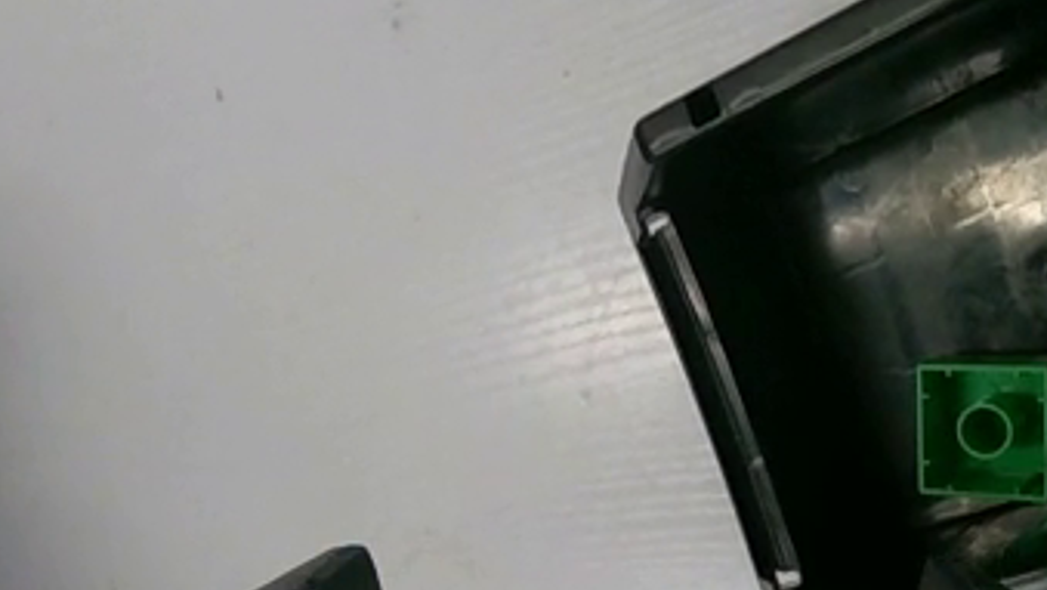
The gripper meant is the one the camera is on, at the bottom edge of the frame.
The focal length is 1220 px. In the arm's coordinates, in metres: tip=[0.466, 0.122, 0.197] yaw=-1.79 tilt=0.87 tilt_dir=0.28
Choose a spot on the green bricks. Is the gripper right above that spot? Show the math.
Green bricks: pixel (986, 430)
Going straight down, the gripper lands at: (994, 427)
Gap right in the picture ≈ -0.003 m
Gap up in the picture ≈ -0.002 m
Picture right, in the arm's axes = (cos(yaw), sin(yaw)) = (cos(-1.79), sin(-1.79)) = (-0.217, -0.976)
Picture up, in the arm's axes = (-sin(yaw), cos(yaw)) = (0.976, -0.217)
Move = gap right * picture right + gap up * picture up = -0.003 * (-0.217, -0.976) + (-0.002) * (0.976, -0.217) = (-0.001, 0.003) m
New position = tip + move = (0.466, 0.122) + (-0.001, 0.003) = (0.465, 0.125) m
Length of the move = sqrt((-0.001)^2 + 0.003^2) = 0.003 m
Lined up (within 0.02 m)? 0.003 < 0.02, so yes
